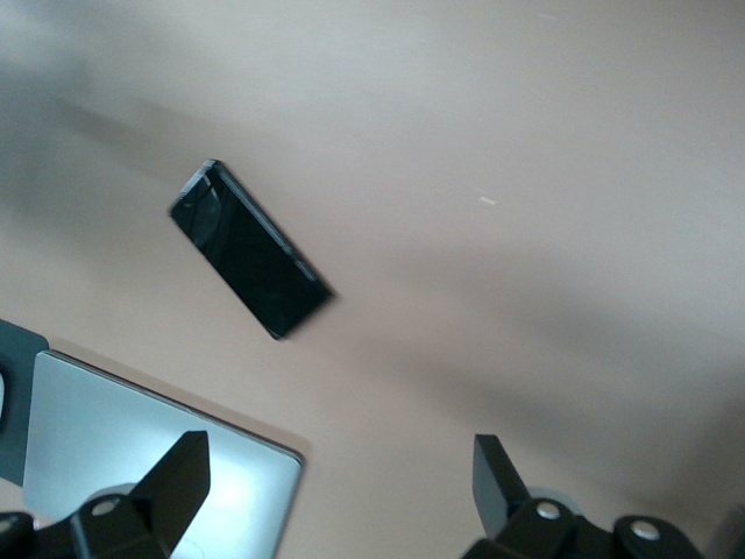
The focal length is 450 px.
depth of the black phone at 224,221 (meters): 0.401
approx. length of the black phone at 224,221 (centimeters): 16.0
